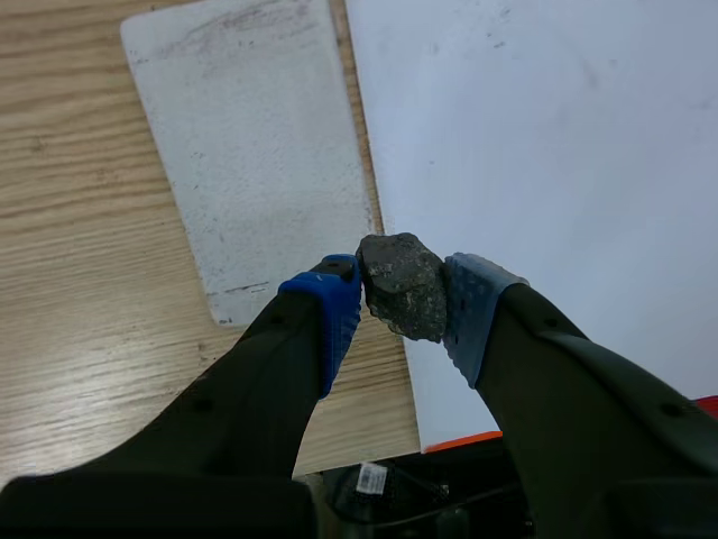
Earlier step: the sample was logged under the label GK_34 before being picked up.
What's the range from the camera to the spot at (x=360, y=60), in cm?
14.0 cm.

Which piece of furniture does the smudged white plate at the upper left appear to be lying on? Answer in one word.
Table

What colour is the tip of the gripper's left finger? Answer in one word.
Blue

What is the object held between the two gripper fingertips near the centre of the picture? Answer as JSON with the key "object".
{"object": "rock"}

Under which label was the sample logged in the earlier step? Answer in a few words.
Label GK_34

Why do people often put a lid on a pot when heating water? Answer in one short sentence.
A lid keeps the heat in, so the water boils faster.

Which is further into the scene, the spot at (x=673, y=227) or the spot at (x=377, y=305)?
The spot at (x=673, y=227).

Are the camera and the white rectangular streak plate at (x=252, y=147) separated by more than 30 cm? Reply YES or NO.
NO.

